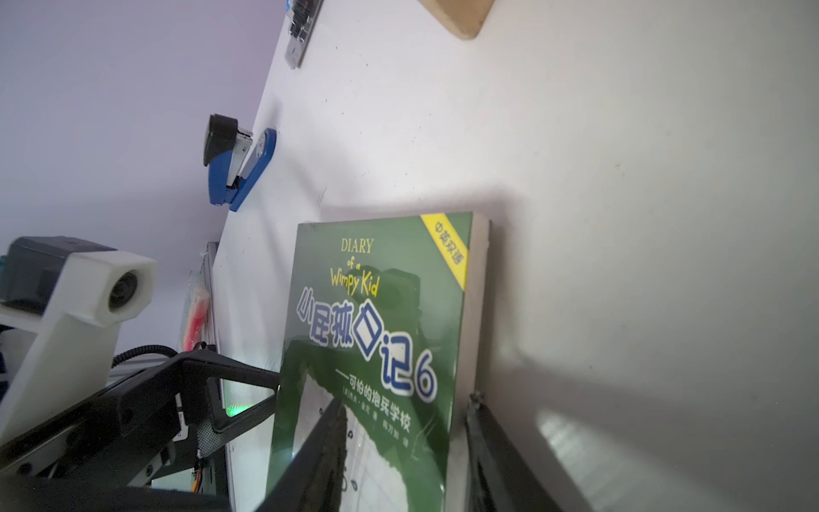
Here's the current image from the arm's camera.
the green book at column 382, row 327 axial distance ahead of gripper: 1 inch.
